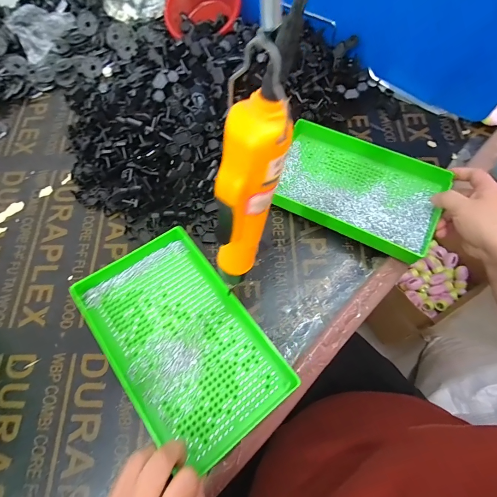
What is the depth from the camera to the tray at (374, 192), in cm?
45.3
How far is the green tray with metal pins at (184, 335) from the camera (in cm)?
35.5
